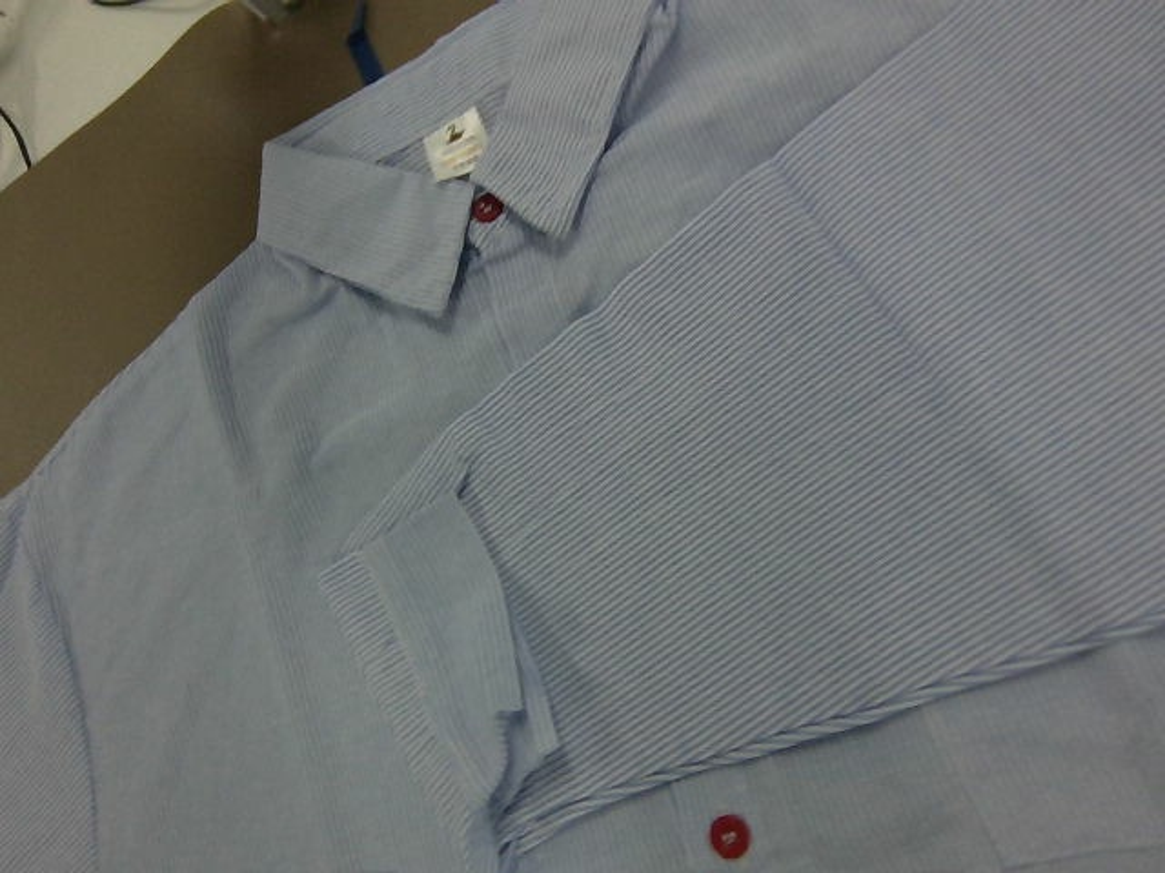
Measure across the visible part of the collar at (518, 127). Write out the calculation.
True span ≈ 15.8 cm
Edge pixels: (303, 259), (636, 56)
Span in the image = √((636 - 303)² + (259 - 56)²) = 390 px
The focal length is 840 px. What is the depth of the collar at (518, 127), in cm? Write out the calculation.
Depth = focal length × true span / span in the image = 840 × 15.8 / 390 = 34.0 cm
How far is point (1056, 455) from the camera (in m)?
0.245
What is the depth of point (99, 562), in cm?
37.7
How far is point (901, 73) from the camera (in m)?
0.278
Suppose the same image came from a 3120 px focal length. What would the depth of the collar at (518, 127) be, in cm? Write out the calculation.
Depth = focal length × true span / span in the image = 3120 × 15.8 / 390 = 126.4 cm
